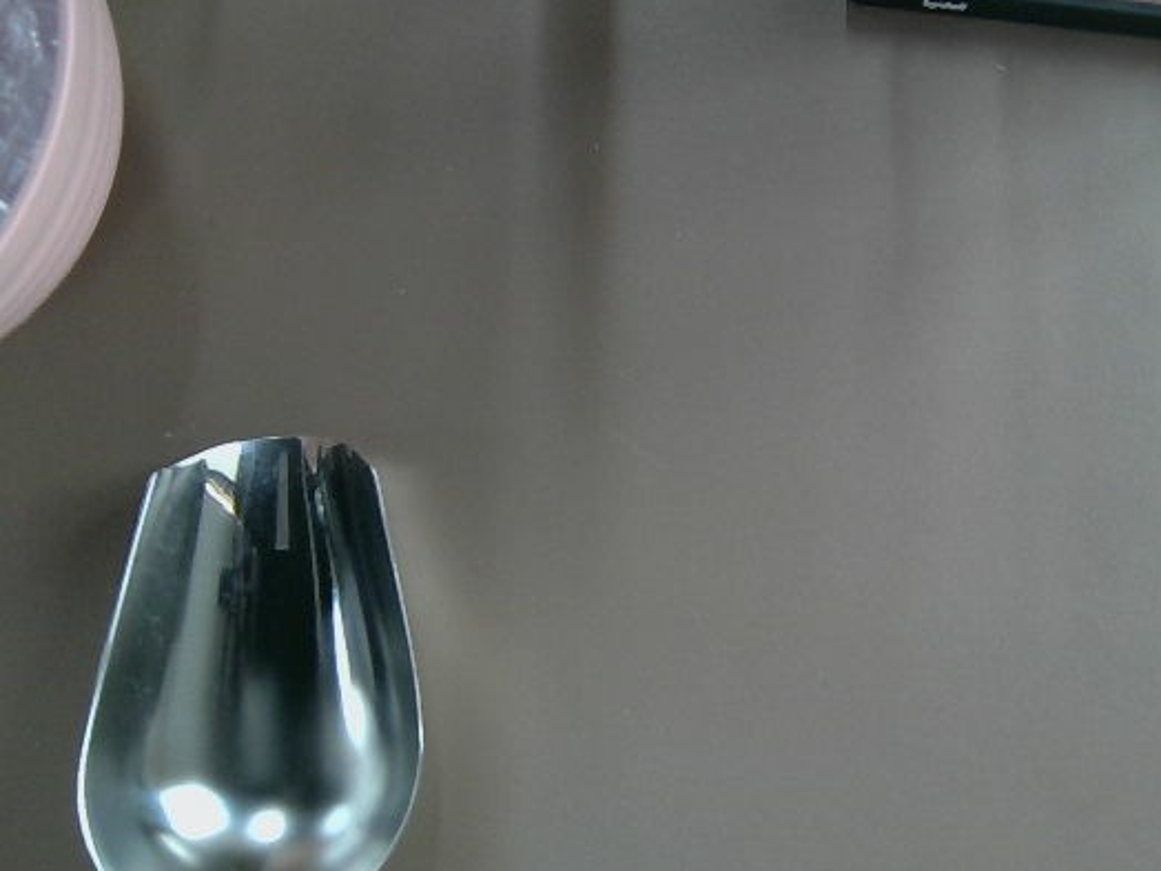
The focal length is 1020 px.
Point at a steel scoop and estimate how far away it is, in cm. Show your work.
Location: (253, 739)
Edges: (101, 665), (420, 718)
Size in pixels = √((420 - 101)² + (718 - 665)²) = 323 px
Physical size ≈ 9.3 cm
Depth = focal length · physical size / size in pixels = 1020 · 9.3 / 323 = 29.4 cm
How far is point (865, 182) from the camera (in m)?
0.356
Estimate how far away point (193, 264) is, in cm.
33.7
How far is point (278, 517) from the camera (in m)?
0.318
